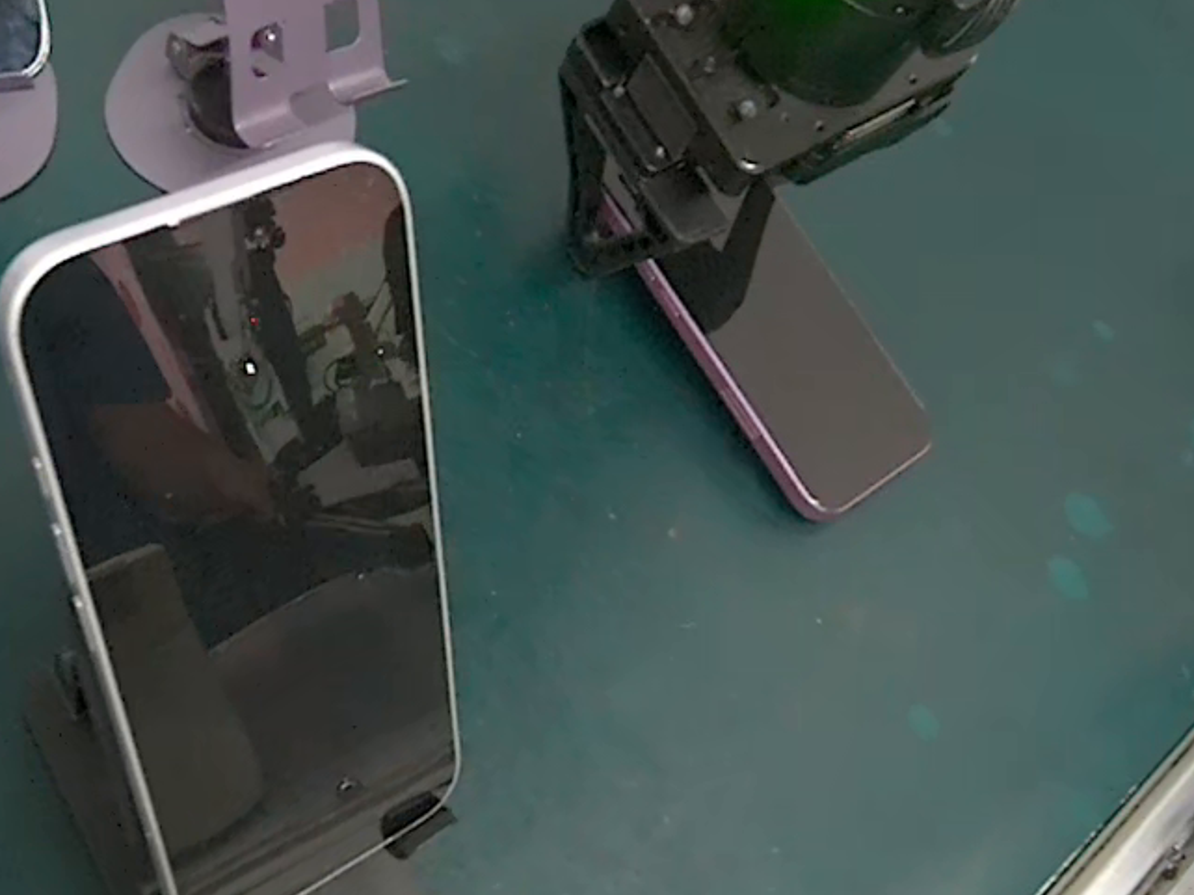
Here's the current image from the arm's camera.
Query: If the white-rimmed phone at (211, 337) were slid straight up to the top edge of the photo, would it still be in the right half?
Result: no
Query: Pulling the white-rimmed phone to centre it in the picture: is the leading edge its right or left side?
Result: right
